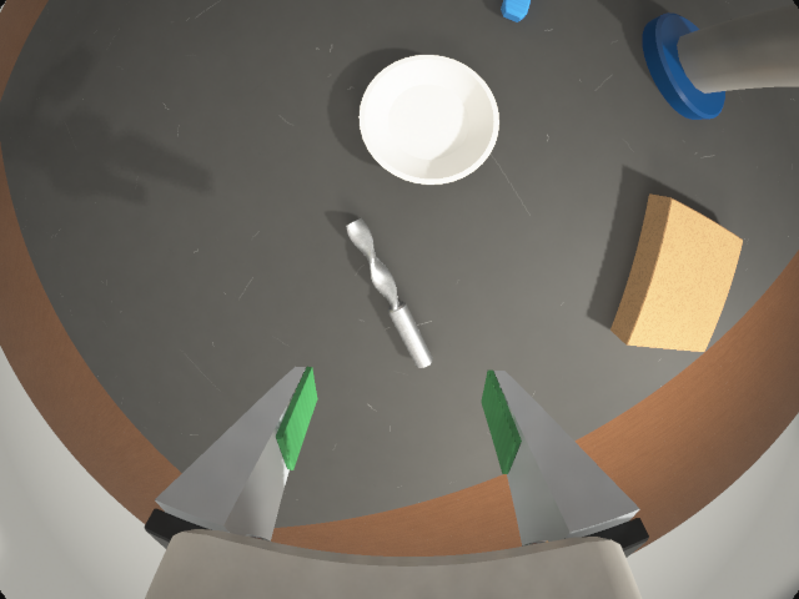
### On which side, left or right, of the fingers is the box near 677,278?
right

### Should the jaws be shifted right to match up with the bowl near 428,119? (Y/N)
Y

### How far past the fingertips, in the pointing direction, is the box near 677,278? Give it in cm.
8.1

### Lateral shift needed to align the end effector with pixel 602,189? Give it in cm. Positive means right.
13.5

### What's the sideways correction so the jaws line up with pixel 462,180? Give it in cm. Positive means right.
3.6

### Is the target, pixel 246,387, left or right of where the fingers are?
left

